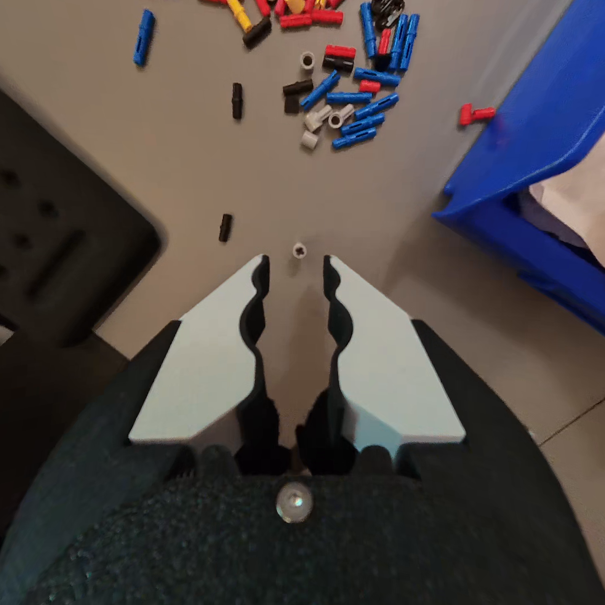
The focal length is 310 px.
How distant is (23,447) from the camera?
0.240 m

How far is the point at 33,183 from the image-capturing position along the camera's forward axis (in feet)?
0.506

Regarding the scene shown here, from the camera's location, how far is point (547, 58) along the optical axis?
13.7cm

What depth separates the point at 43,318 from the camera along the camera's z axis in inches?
6.89

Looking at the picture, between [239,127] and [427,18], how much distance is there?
111mm

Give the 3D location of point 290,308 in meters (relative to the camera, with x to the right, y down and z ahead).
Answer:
(-0.008, 0.003, 0.197)

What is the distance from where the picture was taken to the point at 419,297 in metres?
0.197

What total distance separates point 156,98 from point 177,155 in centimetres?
2.9

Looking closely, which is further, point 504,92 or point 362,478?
point 504,92

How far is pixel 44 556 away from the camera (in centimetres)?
4.8

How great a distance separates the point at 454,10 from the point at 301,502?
0.726 ft

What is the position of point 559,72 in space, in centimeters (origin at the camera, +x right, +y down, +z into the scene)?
(10.0, -9.0, 11.6)

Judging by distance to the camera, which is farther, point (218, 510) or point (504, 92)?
point (504, 92)

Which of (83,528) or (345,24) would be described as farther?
(345,24)

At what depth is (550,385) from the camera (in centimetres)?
21.7

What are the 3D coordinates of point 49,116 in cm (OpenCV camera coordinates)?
(-13.7, -10.1, 16.1)

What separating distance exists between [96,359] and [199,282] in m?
0.104

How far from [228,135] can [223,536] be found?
17.7 centimetres

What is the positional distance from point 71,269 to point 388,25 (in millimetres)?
210

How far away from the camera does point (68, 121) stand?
0.532ft

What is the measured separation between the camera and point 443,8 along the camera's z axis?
0.494ft
